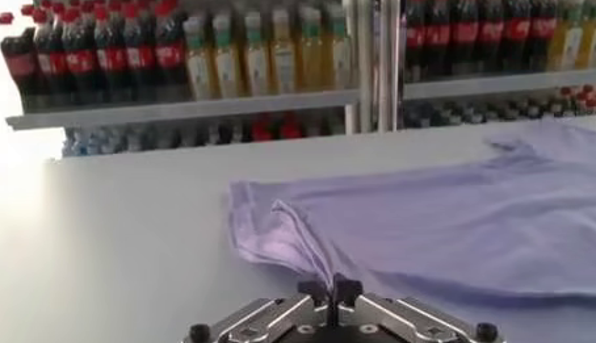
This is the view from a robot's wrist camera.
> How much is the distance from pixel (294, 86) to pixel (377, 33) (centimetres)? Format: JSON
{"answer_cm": 25}
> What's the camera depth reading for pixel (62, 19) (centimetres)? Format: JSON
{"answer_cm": 102}
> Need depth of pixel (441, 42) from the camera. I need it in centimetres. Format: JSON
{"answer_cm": 111}
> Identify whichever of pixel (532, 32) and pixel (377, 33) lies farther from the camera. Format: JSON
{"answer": "pixel (532, 32)"}
